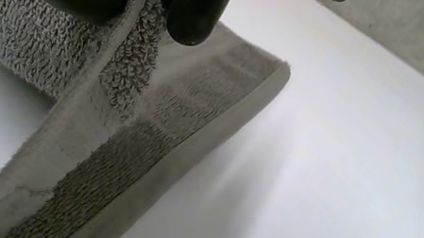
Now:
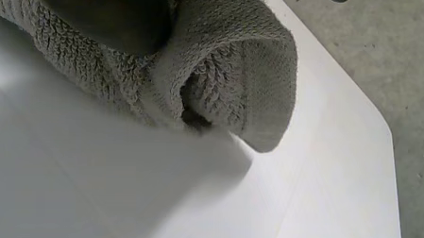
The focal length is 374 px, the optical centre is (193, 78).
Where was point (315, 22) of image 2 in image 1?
[392, 42]
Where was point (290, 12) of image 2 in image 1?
[365, 39]
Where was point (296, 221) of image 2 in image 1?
out of view
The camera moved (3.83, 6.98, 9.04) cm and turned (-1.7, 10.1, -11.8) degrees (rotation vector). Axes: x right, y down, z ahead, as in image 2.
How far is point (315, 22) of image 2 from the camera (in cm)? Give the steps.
In image 1: (392, 42)
Lens distortion: small
Corrected for the turn = (392, 42) rotated by (1.7, -10.1, 11.8) degrees = (318, 66)
Shift in y = 66 - 22 = 44 px
Pixels from centre = 66 - 78 = -12 px
Depth = (focal length * move down - pixels from centre * move ahead) / shift = (374 * 6.98 - (-12) * 9.04) / 44 = (2610.52 - (-108.48)) / 44 = 2719 / 44 = 61.8 cm
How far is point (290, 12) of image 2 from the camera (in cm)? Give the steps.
In image 1: (365, 39)
Lens distortion: small
Corrected for the turn = (365, 39) rotated by (1.7, -10.1, 11.8) degrees = (296, 58)
Shift in y = 58 - 12 = 46 px
Pixels from centre = 58 - 78 = -20 px
Depth = (focal length * move down - pixels from centre * move ahead) / shift = (374 * 6.98 - (-20) * 9.04) / 46 = (2610.52 - (-180.8)) / 46 = 2791.32 / 46 = 60.7 cm
